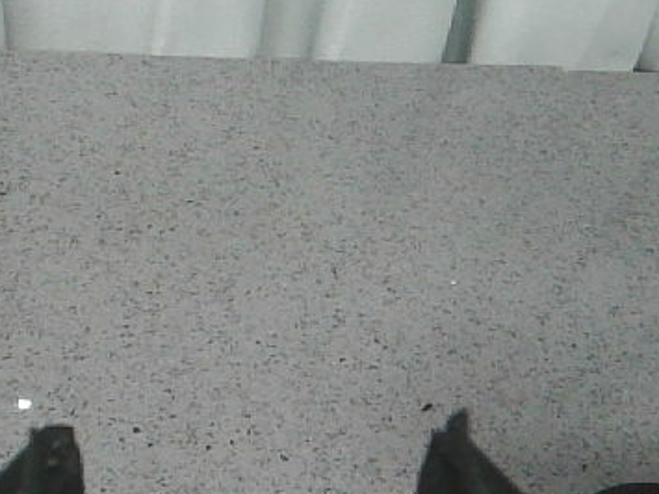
Work out which of the point at (613, 4) and the point at (236, 405) is closer to the camera.
Answer: point at (236, 405)
For the point at (225, 446) and the point at (457, 333), whose distance to the camera is larger?
Answer: point at (457, 333)
Need to know if the point at (110, 15) is further from the camera than the point at (273, 431). (yes/no)
Answer: Yes.
What distance separates the point at (245, 381) from the camera (centimeters)? Leave out the unit.
Answer: 41.5
how far is it the point at (110, 15) to the point at (225, 446)
Answer in centimeters. Leave out the unit.
Answer: 29.5
